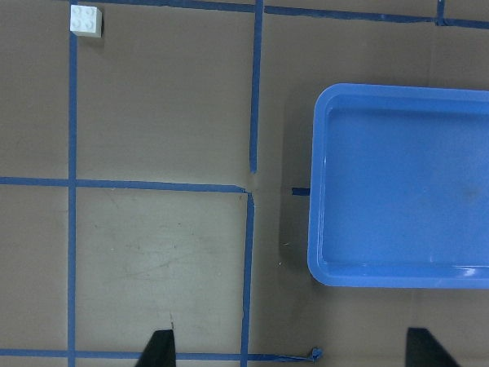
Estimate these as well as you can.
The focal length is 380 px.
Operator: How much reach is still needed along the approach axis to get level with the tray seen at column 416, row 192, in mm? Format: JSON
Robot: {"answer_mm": 371}
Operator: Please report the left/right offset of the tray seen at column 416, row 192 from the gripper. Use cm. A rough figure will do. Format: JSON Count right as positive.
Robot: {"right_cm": 20}
